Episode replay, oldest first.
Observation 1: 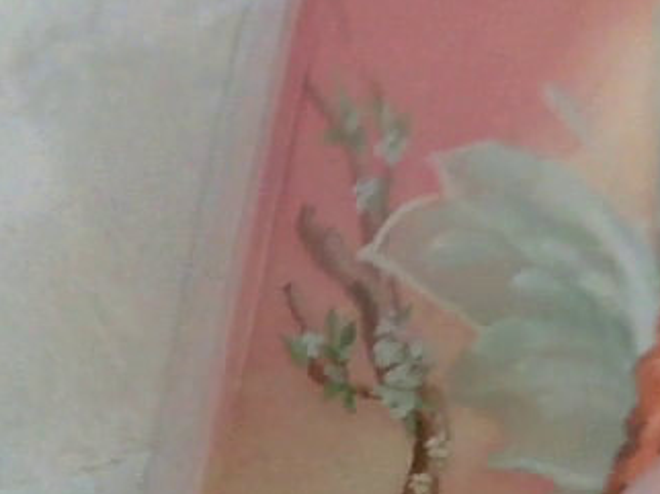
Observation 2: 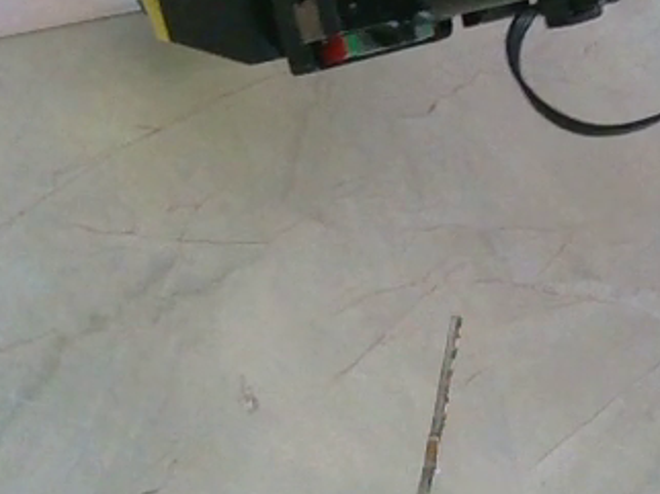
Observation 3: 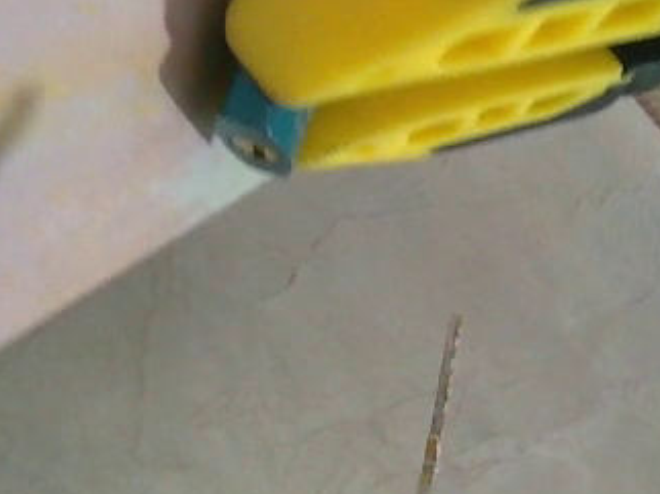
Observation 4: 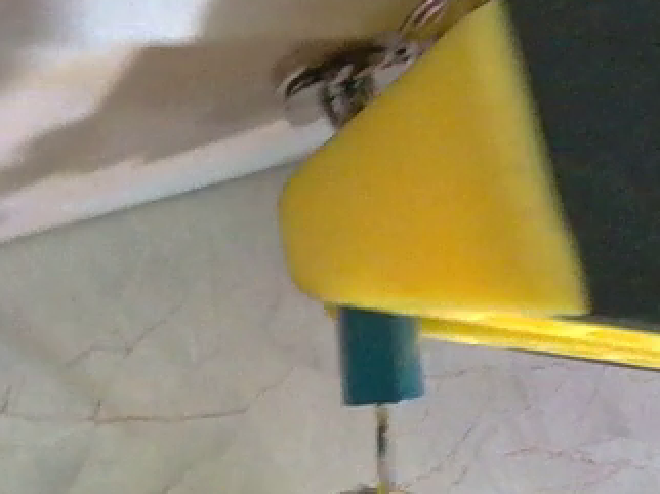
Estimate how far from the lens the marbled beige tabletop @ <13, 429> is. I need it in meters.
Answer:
Depth: 0.126 metres.
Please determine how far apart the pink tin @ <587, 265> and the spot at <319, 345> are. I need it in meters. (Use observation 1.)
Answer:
About 0.036 metres.
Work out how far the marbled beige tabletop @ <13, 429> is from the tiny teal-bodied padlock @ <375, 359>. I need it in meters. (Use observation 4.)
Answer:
About 0.061 metres.
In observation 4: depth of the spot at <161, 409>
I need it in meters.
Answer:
It's about 0.145 metres away.
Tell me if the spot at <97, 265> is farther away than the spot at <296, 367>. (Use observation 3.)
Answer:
No.
